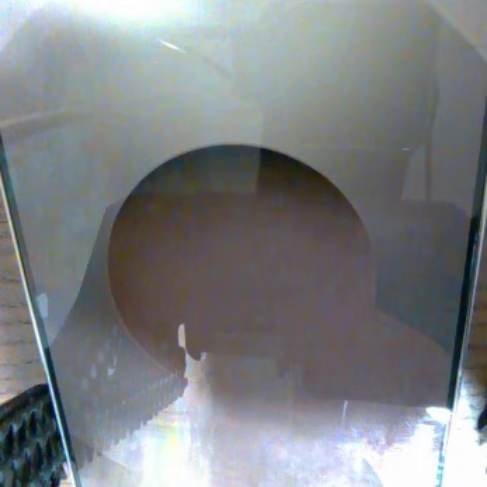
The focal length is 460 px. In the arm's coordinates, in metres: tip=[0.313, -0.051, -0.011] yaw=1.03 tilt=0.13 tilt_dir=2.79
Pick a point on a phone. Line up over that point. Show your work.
Phone: pixel (246, 211)
Where the gripper would land: (286, 412)
Gap right in the image ≈ -0.007 m
Gap up in the image ≈ 0.043 m
Image right, in the arm's axes = (cos(yaw), sin(yaw)) = (cos(1.03), sin(1.03)) = (0.515, 0.857)
Image up, in the arm's axes = (-sin(yaw), cos(yaw)) = (-0.857, 0.515)
Move = gap right × image right + gap up × image up = -0.007 × (0.515, 0.857) + 0.043 × (-0.857, 0.515) = (-0.040, 0.016) m
New position = tip + move = (0.313, -0.051) + (-0.040, 0.016) = (0.273, -0.035) m
Distance to move = √((-0.040)² + 0.016²) = 0.043 m
Lined up before the move (within 0.02 m)? 0.043 ≥ 0.02, so no
